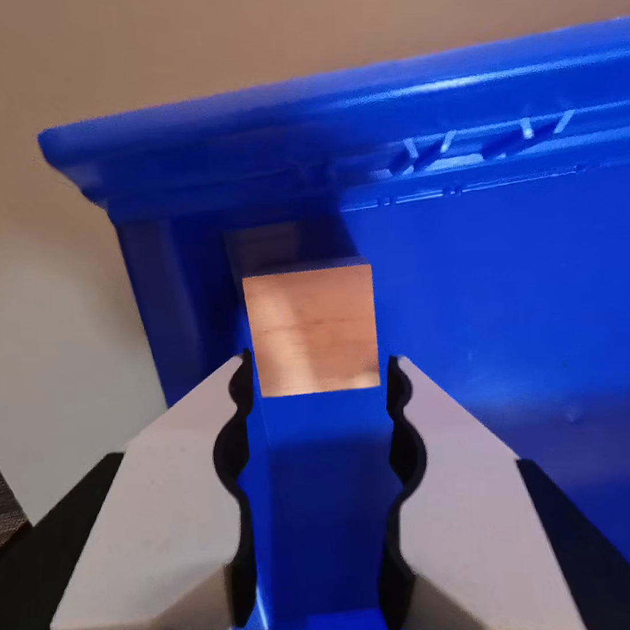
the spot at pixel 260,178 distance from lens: 111 millimeters
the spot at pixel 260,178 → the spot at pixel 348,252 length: 74 millimeters
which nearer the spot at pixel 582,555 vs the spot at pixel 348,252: The spot at pixel 582,555
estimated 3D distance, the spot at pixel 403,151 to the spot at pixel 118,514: 92 millimeters
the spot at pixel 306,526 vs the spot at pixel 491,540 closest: The spot at pixel 491,540
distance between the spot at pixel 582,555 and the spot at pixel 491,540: 14 millimeters
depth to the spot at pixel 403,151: 108 millimeters
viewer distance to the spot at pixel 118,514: 75 millimeters
